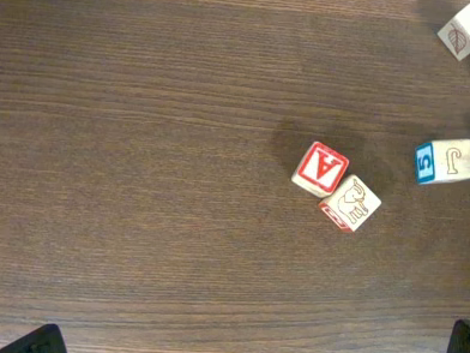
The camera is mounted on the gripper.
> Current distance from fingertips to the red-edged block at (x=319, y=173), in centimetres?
20.4
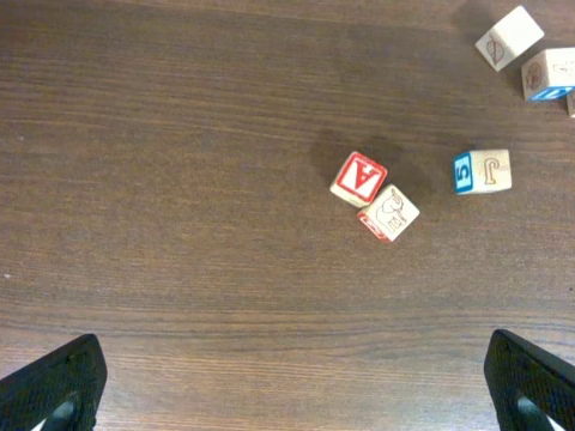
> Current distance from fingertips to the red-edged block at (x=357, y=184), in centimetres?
20.4
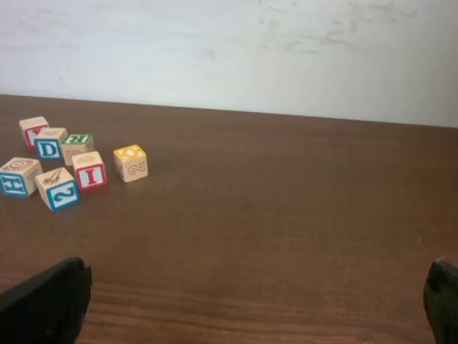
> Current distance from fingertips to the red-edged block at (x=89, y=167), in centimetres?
34.9
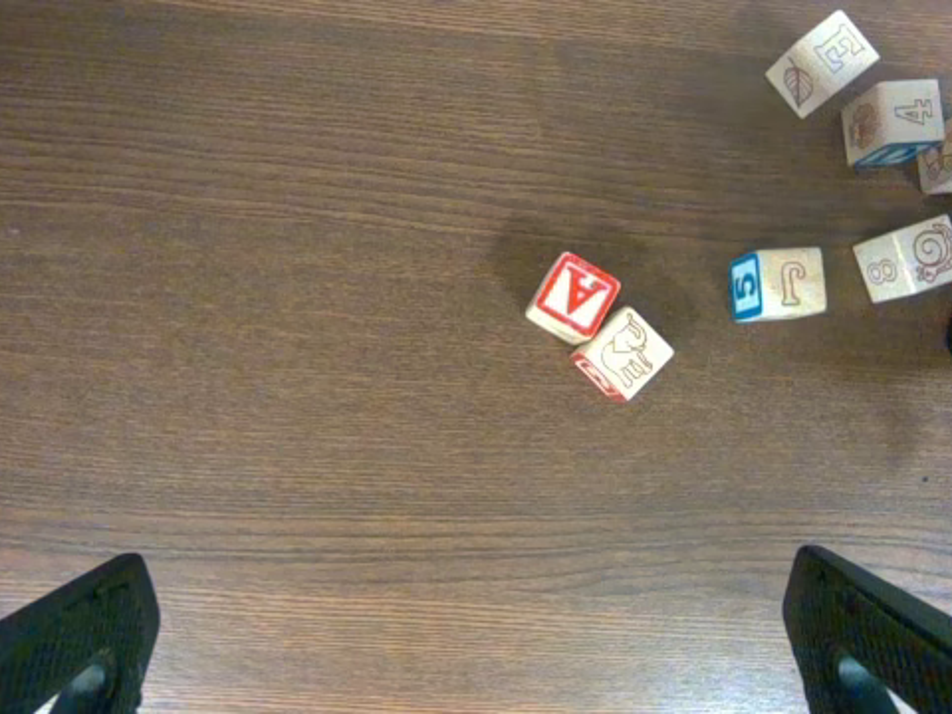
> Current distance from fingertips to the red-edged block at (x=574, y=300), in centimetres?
20.5
